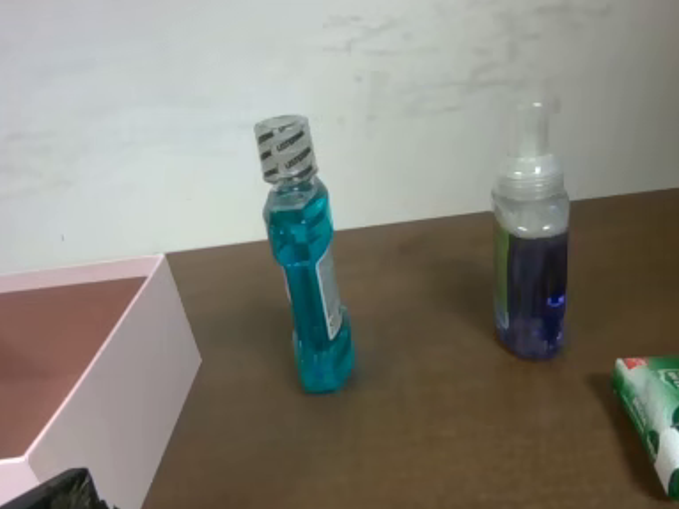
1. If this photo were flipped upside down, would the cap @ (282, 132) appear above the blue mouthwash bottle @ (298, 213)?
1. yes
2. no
2.
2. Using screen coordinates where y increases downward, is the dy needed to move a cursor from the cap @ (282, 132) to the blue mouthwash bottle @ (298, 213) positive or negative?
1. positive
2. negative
1.
